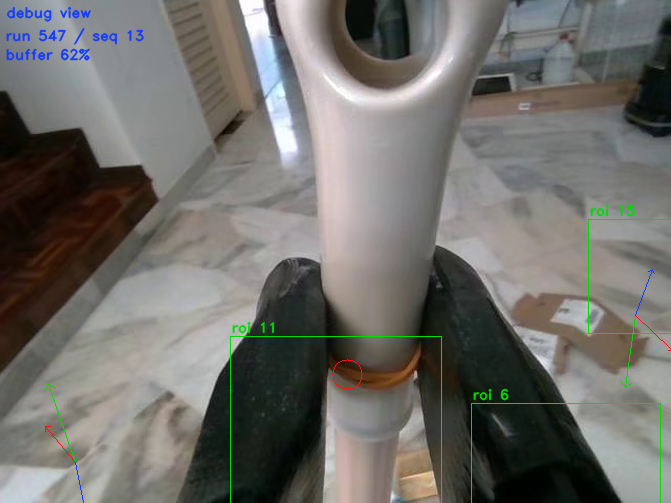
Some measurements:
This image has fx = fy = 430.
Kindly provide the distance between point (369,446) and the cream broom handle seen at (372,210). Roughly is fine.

74 mm

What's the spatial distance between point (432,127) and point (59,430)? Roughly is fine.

1268 mm

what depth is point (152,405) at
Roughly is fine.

1043 mm

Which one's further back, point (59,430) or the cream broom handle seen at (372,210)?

point (59,430)

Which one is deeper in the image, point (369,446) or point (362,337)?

point (369,446)

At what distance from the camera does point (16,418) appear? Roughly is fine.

1080 mm

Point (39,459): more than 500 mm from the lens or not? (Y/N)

Y

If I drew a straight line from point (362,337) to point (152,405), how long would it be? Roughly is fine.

1124 mm

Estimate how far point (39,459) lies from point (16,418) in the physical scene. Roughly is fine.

174 mm

